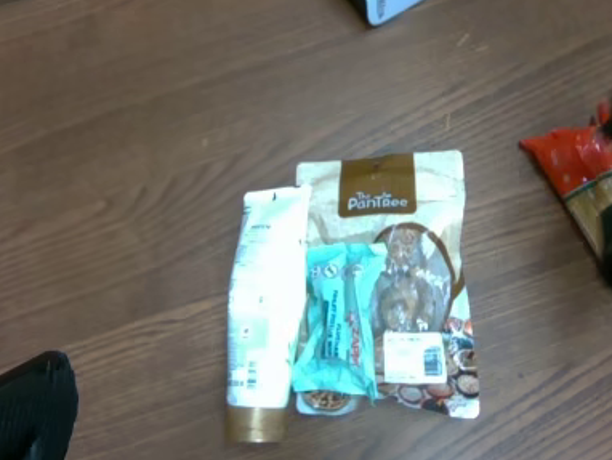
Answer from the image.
Q: Distance the end effector must still advance to come level with the teal packet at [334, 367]?
1: 5.5 cm 2: 24.7 cm 3: 15.0 cm 4: 9.1 cm
A: 2: 24.7 cm
Q: distance camera the white tube
1: 44.6 cm 2: 23.3 cm
A: 1: 44.6 cm
Q: Left or right: where is the white tube relative to the jaws?
1: left 2: right
A: 1: left
Q: Sideways, where's the teal packet compared to the fingertips? [cm]
A: 0.6 cm to the left.
